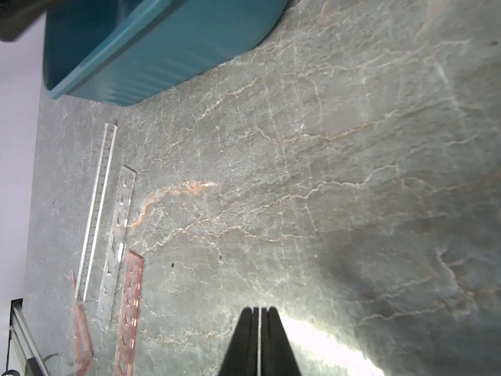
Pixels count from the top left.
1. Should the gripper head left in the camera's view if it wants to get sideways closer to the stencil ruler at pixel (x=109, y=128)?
yes
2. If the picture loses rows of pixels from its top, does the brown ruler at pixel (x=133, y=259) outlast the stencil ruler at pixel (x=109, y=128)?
yes
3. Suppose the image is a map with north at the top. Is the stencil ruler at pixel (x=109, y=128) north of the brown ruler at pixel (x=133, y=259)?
yes
